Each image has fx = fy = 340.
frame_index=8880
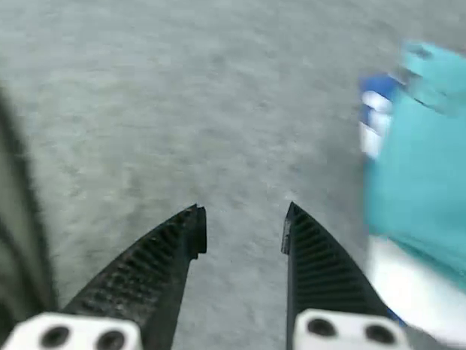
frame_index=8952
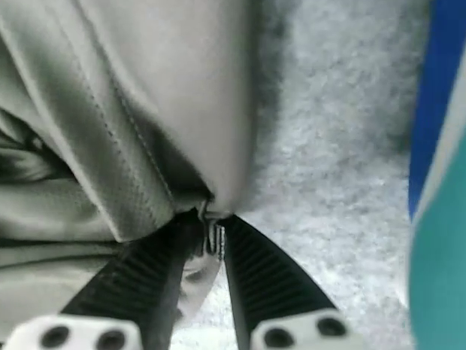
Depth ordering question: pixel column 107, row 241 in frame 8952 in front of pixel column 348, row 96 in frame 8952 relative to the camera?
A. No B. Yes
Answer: A
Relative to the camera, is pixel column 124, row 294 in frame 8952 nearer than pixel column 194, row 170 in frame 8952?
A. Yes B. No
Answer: A
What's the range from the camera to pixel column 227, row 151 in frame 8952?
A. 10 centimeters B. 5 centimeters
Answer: A
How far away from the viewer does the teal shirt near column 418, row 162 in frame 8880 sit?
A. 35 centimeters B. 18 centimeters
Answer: B
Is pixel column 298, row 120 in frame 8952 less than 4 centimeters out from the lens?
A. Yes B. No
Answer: B
